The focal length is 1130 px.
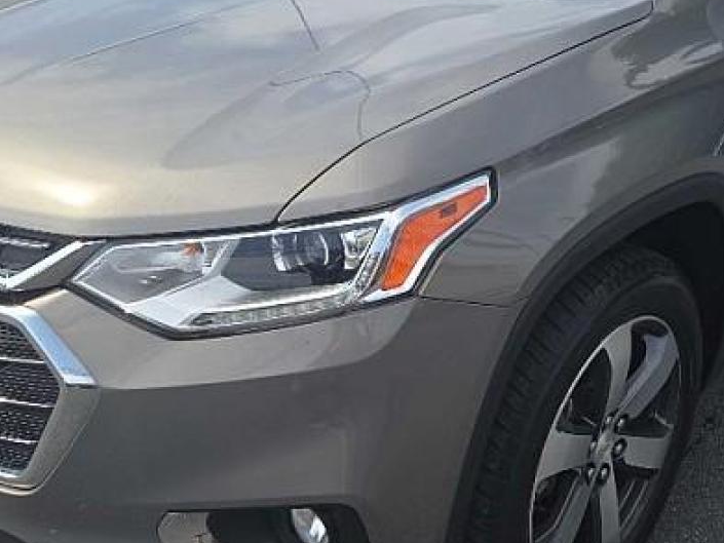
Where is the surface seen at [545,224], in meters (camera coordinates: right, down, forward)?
(0.32, -0.08, 1.92)

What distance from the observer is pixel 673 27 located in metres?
2.31

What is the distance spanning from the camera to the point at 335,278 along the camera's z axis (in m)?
1.75

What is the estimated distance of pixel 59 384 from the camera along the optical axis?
1.77 m

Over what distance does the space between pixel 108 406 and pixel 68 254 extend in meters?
0.24

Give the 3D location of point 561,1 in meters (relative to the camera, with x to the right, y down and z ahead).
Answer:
(0.43, -0.58, 2.36)

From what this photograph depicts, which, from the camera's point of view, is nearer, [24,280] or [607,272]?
[24,280]

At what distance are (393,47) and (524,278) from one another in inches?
21.5

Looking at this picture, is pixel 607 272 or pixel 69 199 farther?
pixel 607 272

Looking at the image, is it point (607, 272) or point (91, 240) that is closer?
point (91, 240)

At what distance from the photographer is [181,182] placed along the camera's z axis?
69.7 inches

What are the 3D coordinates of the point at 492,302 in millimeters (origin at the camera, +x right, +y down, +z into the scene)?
(214, 50, 1848)

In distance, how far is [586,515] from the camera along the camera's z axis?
2.35m

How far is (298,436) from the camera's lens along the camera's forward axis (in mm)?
1754

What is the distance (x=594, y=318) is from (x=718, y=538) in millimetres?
939

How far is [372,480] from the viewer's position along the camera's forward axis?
181 centimetres

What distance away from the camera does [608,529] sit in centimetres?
239

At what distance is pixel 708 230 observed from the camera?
8.16 feet

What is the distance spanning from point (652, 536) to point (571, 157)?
1.13m

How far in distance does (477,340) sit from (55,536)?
2.41ft

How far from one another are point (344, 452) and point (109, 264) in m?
0.46
